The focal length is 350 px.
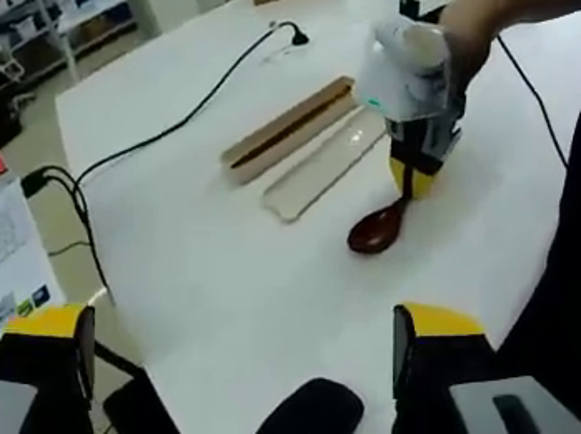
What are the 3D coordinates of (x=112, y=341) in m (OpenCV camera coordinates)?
(-0.695, 0.542, 1.244)

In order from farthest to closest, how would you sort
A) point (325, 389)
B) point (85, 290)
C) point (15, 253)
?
point (85, 290) → point (15, 253) → point (325, 389)

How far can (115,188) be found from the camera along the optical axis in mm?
495

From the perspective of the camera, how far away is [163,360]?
12.05 inches

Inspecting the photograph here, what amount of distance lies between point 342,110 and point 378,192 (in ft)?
0.513

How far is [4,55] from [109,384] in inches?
173.18

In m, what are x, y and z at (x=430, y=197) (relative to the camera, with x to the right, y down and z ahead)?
(0.152, -0.016, 0.362)

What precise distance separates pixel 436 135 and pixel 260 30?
66.7cm

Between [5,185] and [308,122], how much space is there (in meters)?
0.416

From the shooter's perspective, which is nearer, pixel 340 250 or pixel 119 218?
pixel 340 250

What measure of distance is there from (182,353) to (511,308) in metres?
0.301

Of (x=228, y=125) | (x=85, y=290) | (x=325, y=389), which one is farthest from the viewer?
(x=85, y=290)

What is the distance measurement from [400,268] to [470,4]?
0.239 m

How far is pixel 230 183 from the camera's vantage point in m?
0.447

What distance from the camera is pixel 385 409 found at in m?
0.242

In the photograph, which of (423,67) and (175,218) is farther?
(175,218)

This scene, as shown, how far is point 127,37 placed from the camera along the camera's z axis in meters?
3.706

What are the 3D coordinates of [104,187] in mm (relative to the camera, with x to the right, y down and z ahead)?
(-296, -39, 506)

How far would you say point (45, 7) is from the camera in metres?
3.394

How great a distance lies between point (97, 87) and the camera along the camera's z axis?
0.830 m

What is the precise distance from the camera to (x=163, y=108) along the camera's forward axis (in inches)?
24.80

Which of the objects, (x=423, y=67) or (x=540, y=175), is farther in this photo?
(x=540, y=175)

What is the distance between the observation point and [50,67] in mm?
3901
